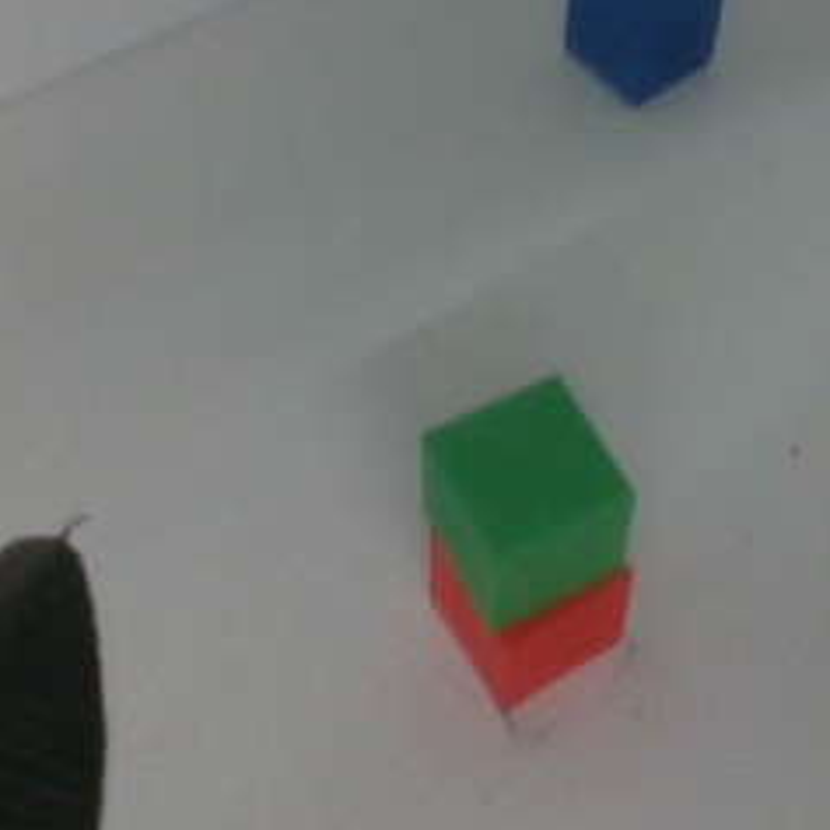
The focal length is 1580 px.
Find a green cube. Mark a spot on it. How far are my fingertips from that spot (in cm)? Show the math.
Where the fingertips would meet: pixel (580, 645), depth ~ 11.9 cm
Green cube: pixel (523, 492), depth ~ 48.6 cm
Ahead = object depth - fingertip depth = 48.6 - 11.9 = 36.7 cm
Right of the fingertips ~ -0.5 cm
Down from the fingertips ~ 4.9 cm
Total distance = sqrt(ahead**2 + right**2 + down**2) = sqrt(36.7**2 + (-0.5)**2 + 4.9**2) = 37.0 cm
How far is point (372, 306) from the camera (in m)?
0.671
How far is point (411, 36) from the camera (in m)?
0.773
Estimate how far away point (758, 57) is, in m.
0.760
